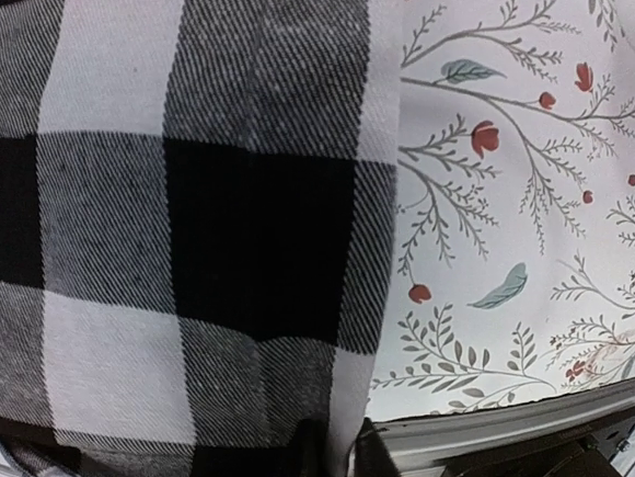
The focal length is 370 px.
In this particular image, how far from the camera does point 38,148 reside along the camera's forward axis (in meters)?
0.080

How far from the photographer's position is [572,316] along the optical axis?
14.6 centimetres

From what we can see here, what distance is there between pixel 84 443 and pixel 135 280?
64mm

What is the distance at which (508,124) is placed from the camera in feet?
0.362

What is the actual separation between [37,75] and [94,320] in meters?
0.070

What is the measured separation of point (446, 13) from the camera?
0.095 metres

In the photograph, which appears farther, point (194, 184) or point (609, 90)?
point (609, 90)

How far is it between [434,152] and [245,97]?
5.9 cm

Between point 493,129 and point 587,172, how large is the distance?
0.054m

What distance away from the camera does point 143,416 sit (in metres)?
0.096

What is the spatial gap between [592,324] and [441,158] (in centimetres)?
13.1

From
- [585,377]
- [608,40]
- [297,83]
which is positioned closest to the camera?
[297,83]

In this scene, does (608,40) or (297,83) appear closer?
(297,83)

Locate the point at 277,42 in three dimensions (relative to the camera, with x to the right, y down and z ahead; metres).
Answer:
(-0.010, -0.048, 0.084)

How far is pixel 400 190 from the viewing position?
0.363ft

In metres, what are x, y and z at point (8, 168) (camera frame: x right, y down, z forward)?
(-0.087, -0.020, 0.079)

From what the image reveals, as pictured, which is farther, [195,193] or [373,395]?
[373,395]

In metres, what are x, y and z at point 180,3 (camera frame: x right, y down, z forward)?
(-0.035, -0.059, 0.078)

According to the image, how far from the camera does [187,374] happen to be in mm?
96

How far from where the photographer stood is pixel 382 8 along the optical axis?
8.4 centimetres

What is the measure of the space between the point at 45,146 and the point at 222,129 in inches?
2.00

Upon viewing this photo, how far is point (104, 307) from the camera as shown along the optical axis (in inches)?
3.55

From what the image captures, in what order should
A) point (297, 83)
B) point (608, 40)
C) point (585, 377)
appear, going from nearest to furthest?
1. point (297, 83)
2. point (608, 40)
3. point (585, 377)
